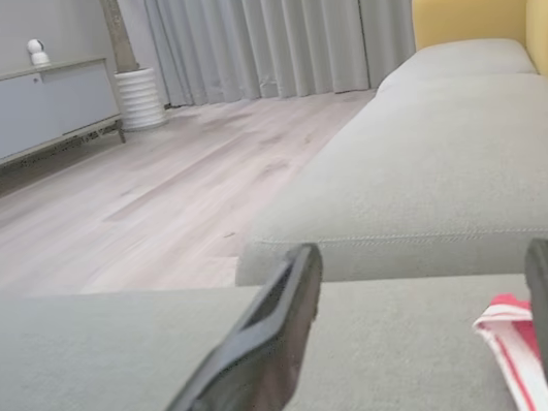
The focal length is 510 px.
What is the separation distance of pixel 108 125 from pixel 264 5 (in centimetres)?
143.8

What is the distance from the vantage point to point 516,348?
0.271 m

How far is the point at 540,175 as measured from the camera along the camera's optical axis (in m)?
0.650

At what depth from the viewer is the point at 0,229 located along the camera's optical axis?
222.1 cm

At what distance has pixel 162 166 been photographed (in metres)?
2.664

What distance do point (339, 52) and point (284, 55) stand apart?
0.421 m

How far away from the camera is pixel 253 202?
1.895 m

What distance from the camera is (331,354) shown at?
36.2 cm

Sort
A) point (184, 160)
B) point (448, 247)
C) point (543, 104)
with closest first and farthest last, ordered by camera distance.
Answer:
point (448, 247)
point (543, 104)
point (184, 160)

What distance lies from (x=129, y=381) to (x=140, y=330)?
7.9 cm

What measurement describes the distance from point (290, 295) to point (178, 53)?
4407 mm

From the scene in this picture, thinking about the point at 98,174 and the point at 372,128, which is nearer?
the point at 372,128

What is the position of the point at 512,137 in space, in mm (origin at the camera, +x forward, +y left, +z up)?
(806, -400, 119)

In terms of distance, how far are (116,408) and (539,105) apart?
38.75 inches

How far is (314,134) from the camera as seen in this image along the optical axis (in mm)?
2735

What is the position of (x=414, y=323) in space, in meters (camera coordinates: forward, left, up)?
(0.378, -0.105, -0.091)

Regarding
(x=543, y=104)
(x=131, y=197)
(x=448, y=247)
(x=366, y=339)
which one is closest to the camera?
(x=366, y=339)

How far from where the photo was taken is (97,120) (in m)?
3.220

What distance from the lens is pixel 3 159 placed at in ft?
8.787

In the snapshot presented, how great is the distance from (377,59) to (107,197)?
225.3 cm

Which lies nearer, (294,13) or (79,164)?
(79,164)

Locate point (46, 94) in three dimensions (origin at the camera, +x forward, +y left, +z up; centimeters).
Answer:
(289.7, 108.4, 54.6)

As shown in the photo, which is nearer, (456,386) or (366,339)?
(456,386)
